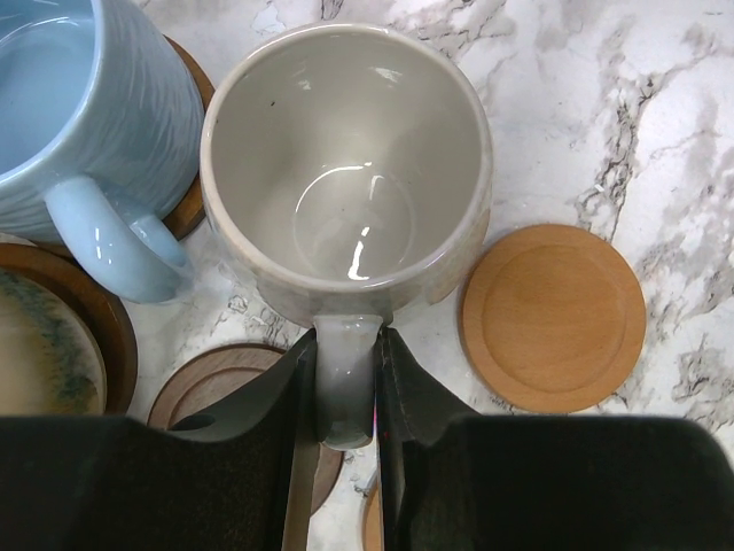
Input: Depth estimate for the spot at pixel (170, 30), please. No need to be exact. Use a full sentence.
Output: The spot at pixel (170, 30) has a depth from the camera of 212 millimeters.
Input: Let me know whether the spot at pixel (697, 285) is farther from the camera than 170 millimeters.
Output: Yep
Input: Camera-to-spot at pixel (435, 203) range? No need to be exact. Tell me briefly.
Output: The spot at pixel (435, 203) sits 157 millimeters from the camera.
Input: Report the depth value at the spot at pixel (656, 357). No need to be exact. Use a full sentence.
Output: From the viewpoint of this photo, the spot at pixel (656, 357) is 220 millimeters away.
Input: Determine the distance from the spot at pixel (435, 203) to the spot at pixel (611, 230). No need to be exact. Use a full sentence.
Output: A straight line from the spot at pixel (435, 203) to the spot at pixel (611, 230) would be 116 millimeters long.
